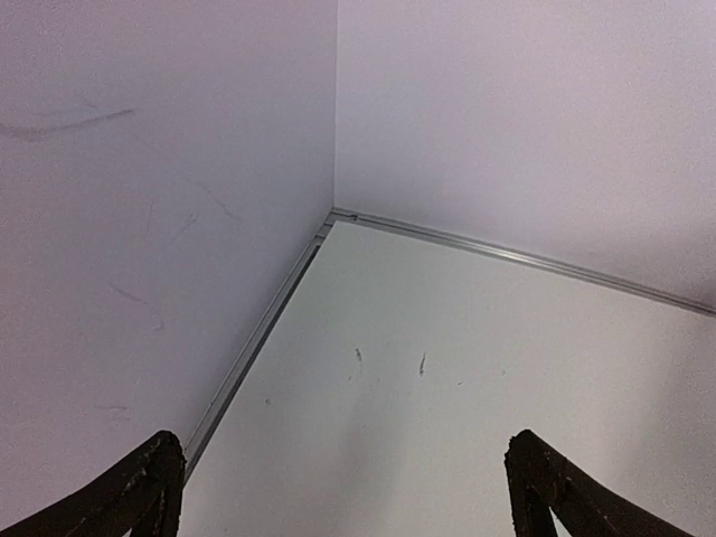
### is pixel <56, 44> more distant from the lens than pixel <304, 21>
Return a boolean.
false

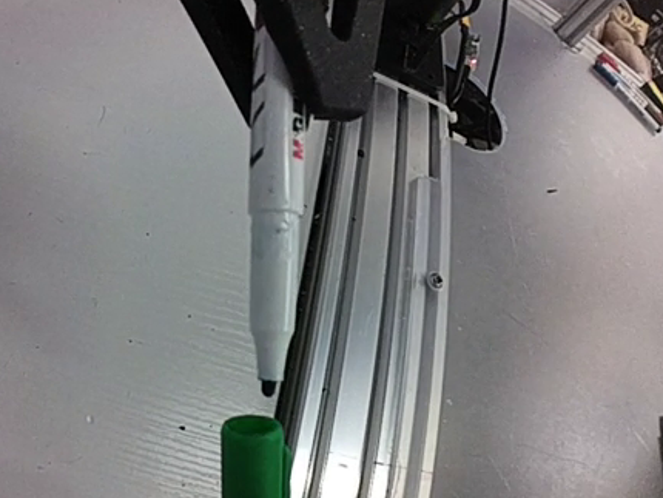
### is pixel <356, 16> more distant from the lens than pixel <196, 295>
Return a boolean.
false

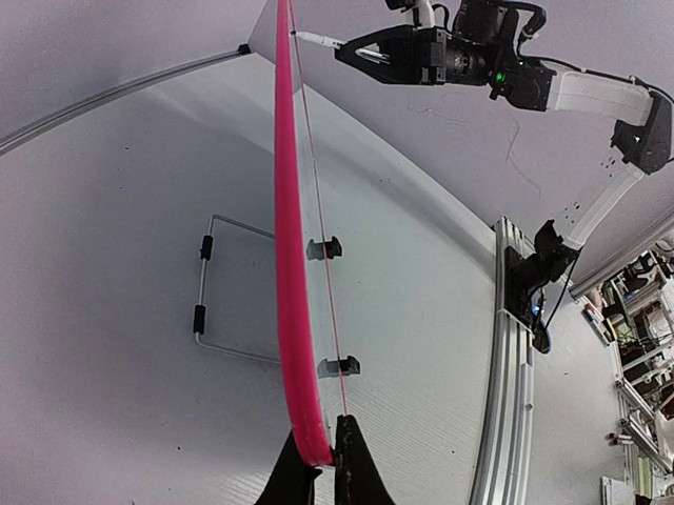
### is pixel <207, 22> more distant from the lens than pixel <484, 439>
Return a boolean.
true

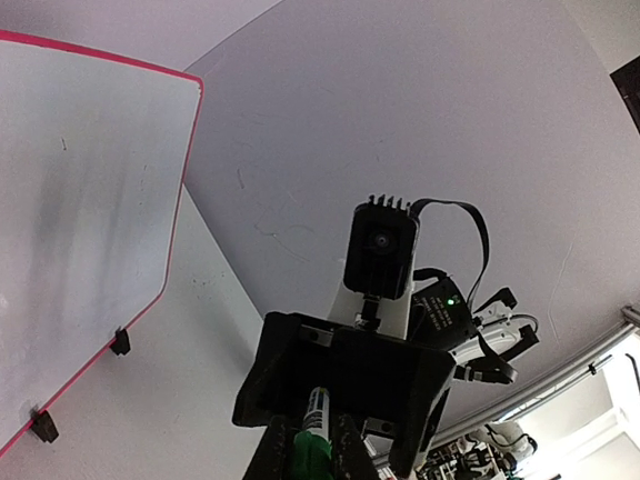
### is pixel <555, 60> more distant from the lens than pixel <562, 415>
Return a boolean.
false

